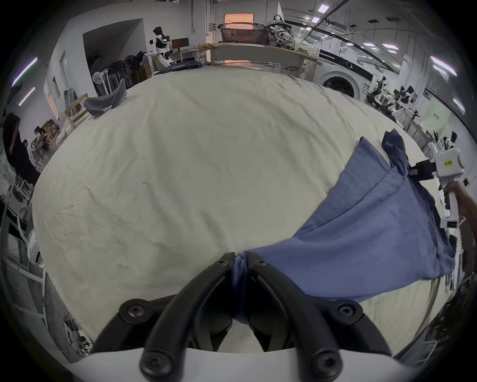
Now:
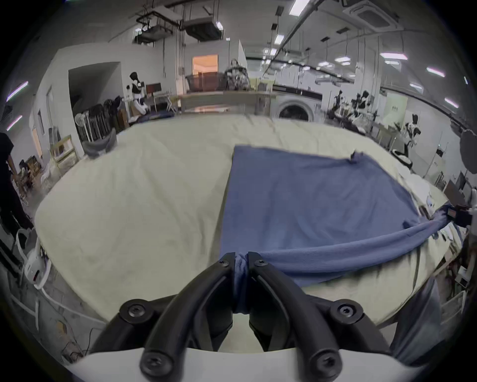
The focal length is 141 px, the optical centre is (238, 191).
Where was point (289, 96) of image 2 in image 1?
[336, 67]
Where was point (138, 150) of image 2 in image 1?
[149, 103]
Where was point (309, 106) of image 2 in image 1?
[357, 83]
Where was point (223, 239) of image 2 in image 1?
hidden
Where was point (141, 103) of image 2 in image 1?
[166, 57]
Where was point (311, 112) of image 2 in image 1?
[357, 89]
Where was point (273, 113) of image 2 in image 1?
[316, 81]
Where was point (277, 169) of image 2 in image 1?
[347, 158]
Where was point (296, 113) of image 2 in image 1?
[339, 87]
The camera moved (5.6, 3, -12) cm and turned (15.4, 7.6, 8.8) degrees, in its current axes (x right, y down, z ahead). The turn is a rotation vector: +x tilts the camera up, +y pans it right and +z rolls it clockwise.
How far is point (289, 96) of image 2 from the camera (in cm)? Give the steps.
Match in image 1: (336, 67)
Lens distortion: too large to triangulate
Depth ≈ 120.0 cm
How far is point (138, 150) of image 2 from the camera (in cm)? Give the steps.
Match in image 1: (149, 103)
Lens distortion: too large to triangulate
Depth ≈ 41.4 cm
